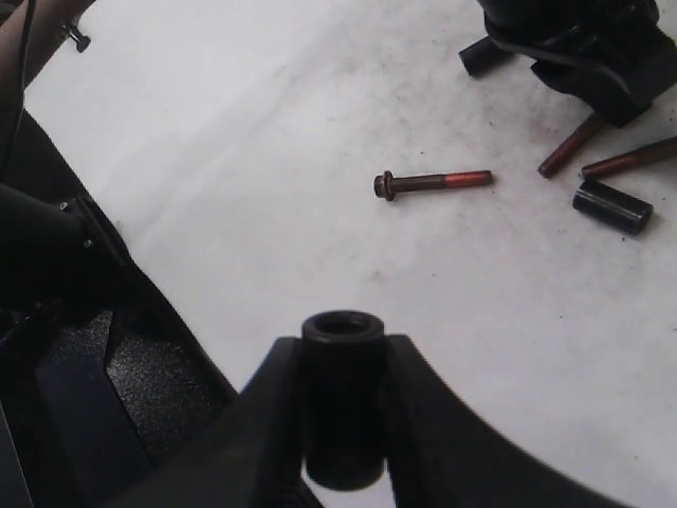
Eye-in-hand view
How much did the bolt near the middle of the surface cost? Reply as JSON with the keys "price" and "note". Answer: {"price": null, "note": "The photo doesn't show what the bolt cost, so I can't tell."}
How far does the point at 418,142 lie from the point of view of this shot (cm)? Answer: 35.9 centimeters
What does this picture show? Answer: A robot's gripper holds a black cylinder above a pale, smudged surface where reddish-brown bolts and other black cylinders lie, with dark equipment around the edges.
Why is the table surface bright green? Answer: The surface isn't green; it is a whitish colour with some smudges.
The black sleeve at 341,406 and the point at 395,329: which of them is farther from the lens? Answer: The point at 395,329
